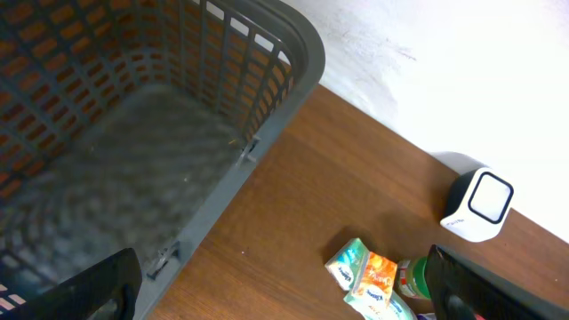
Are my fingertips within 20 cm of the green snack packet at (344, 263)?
no
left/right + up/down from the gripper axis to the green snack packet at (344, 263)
9.7 cm to the right, then 28.9 cm down
